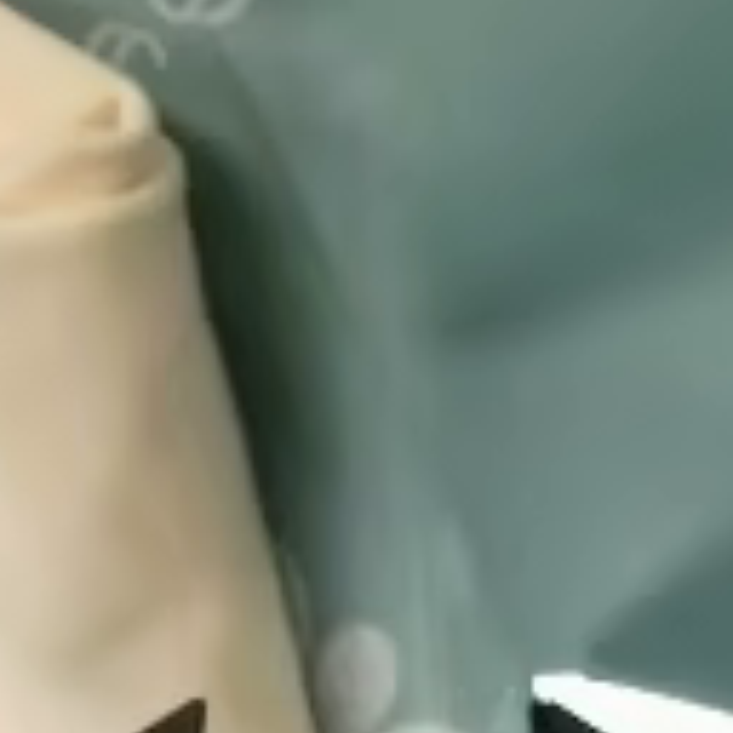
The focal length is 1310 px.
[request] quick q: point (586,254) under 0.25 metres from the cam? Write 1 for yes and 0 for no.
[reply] 1
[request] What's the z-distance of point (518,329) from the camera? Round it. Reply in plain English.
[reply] 0.16 metres, roughly.
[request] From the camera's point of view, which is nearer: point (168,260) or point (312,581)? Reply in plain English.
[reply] Point (168,260) is closer to the camera.
